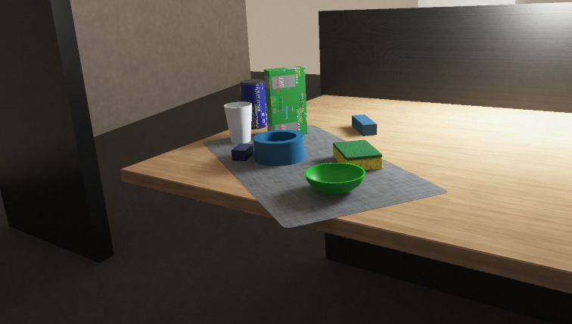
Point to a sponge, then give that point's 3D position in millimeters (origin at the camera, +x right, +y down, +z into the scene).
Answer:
(358, 154), at (139, -14, 976)

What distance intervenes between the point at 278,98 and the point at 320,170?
33.1cm

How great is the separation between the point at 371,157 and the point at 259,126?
0.43m

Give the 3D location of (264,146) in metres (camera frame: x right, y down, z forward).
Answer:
(-0.044, -0.031, 1.023)

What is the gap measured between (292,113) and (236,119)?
0.463ft

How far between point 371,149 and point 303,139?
0.14 m

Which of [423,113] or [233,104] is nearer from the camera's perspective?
[233,104]

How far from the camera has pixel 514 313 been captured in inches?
61.08

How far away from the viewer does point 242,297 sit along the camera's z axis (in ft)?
5.58

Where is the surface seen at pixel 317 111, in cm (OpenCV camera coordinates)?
(9.2, -14.7, 148.2)

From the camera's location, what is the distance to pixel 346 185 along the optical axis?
83.9cm

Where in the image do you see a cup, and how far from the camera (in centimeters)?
[239,121], 117.6 centimeters

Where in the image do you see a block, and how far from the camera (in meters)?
(364, 125), 1.199 meters

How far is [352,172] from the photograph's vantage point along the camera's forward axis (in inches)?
35.96

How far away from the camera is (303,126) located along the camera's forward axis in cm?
124.4

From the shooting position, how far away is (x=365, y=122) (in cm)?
121.9

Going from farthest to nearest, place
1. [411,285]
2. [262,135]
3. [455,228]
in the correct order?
1. [411,285]
2. [262,135]
3. [455,228]

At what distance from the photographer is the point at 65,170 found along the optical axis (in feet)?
6.28

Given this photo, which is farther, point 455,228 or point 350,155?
point 350,155

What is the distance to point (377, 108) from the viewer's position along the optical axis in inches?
58.22
